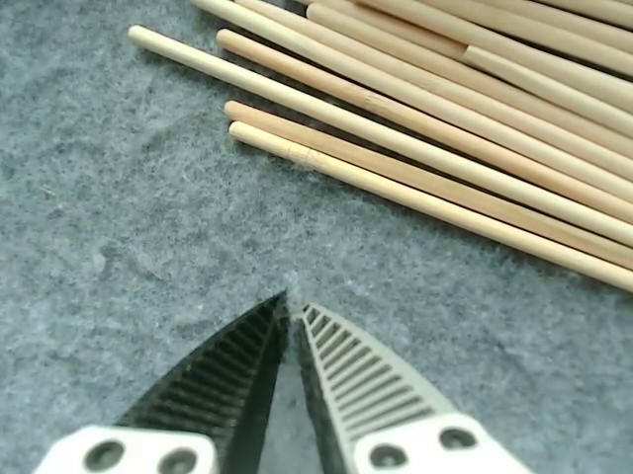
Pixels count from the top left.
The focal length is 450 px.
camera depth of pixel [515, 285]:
5 inches
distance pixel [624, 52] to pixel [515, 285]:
3 inches
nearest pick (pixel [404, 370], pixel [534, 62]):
Pixel [404, 370]
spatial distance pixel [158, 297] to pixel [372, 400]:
3 inches
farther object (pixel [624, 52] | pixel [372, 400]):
Pixel [624, 52]
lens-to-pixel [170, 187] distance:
6 inches
